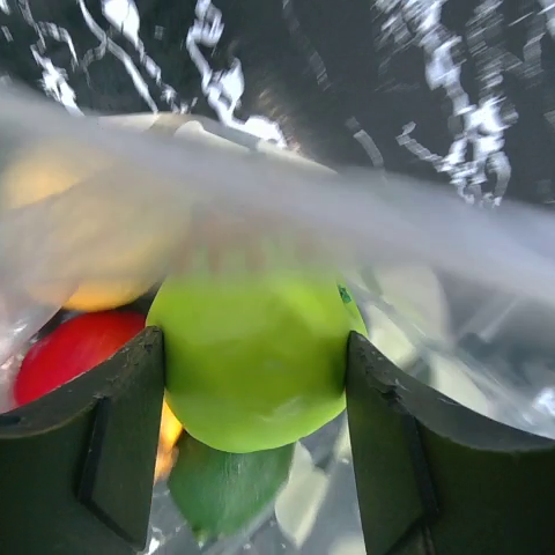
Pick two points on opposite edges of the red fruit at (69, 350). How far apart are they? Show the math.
Actual span: about 6.0 cm
Endpoints: (15, 382), (133, 313)
Apparent span = sqrt((133 - 15)^2 + (382 - 313)^2) = 137 px
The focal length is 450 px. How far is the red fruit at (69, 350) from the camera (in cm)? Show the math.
Distance = focal length * actual span / apparent span = 450 * 6.0 / 137 = 19.7 cm
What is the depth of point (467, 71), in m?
0.298
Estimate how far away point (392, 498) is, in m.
0.089
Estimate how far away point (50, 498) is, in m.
0.060
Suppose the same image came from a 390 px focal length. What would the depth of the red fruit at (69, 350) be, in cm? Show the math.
Distance = focal length * actual span / apparent span = 390 * 6.0 / 137 = 17.1 cm
